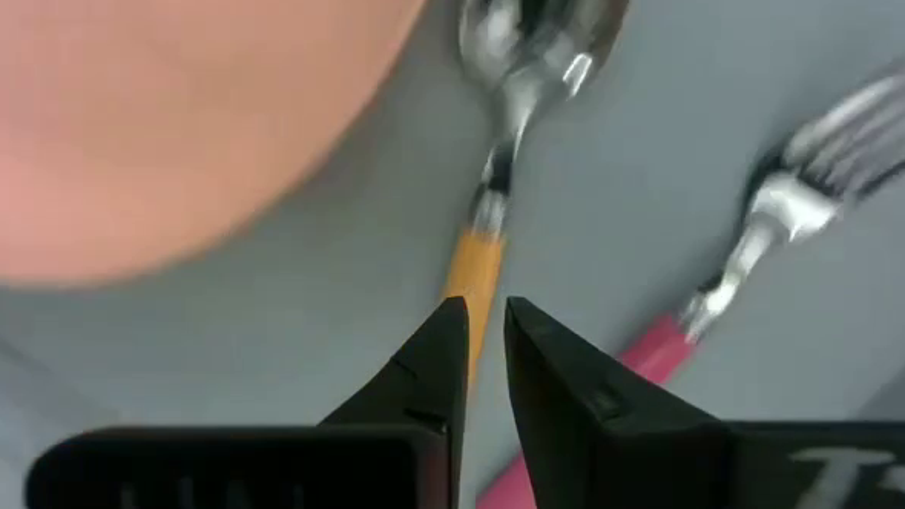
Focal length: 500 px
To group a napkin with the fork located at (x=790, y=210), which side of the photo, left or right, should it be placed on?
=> Right.
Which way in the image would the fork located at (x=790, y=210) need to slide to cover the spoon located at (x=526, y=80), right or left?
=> Left.
